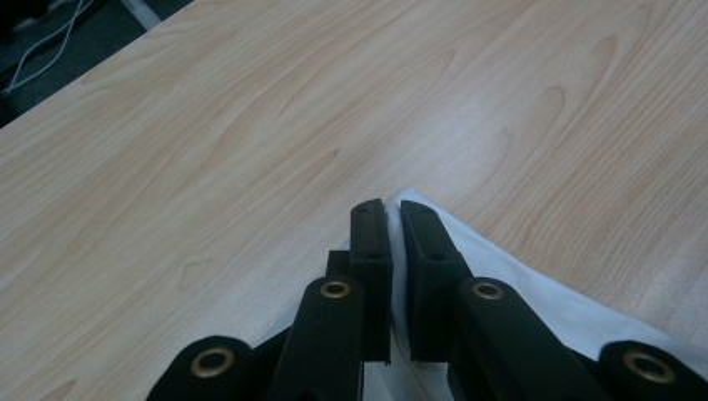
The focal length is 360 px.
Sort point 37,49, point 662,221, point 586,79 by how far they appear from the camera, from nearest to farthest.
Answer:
point 662,221, point 586,79, point 37,49

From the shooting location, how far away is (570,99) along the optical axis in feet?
0.655

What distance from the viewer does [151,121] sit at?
239 millimetres

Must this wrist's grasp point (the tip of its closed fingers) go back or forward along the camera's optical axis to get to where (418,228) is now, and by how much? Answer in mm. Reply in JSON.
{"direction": "back", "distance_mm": 23}

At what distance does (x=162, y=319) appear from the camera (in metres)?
0.182

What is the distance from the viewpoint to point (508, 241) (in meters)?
0.173

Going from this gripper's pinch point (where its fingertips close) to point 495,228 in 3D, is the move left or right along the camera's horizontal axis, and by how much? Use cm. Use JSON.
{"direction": "right", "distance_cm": 5.9}

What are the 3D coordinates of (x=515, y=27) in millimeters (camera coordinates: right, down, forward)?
(101, -109, 226)

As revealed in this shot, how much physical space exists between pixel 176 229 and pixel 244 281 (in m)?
0.054

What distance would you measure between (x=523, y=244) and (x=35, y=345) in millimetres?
251

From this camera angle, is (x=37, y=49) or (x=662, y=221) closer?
(x=662, y=221)

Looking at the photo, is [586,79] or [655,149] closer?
[655,149]

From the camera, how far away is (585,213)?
0.173m

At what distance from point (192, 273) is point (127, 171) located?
0.284 feet

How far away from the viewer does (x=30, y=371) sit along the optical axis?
0.181m

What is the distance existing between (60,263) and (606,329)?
0.899 ft

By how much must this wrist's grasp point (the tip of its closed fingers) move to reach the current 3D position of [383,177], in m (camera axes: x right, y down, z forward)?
(0.006, -0.020, 0.083)

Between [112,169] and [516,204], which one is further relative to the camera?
[112,169]

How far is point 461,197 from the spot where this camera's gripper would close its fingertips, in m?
0.086

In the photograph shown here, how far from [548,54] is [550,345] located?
8.34 inches

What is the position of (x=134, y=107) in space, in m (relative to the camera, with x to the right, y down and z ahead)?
(-0.150, -0.064, 0.246)

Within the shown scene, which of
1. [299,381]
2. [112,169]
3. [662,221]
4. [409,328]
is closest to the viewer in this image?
[299,381]

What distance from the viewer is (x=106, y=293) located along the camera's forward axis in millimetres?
192

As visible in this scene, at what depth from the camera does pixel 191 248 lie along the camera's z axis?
19.6cm

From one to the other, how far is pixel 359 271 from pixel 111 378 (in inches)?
6.63

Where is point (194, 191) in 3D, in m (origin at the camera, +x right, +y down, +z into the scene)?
(-0.093, -0.006, 0.211)

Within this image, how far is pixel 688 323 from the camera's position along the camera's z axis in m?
0.149
